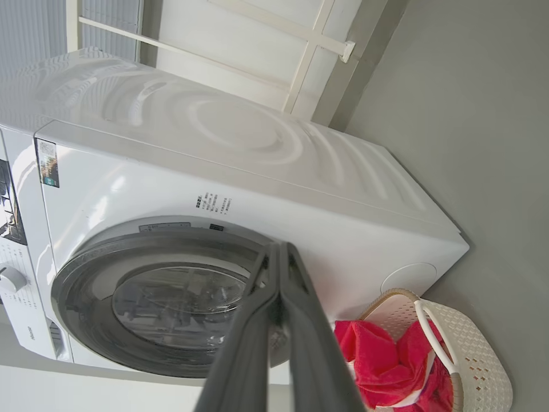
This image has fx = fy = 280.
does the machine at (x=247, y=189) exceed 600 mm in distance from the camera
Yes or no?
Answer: no
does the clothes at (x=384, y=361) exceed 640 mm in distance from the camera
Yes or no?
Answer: no
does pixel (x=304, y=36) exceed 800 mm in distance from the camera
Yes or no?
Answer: yes
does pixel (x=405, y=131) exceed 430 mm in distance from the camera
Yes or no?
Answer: yes
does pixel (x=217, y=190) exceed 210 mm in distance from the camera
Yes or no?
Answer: yes
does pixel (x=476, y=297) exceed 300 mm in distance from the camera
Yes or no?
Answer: yes
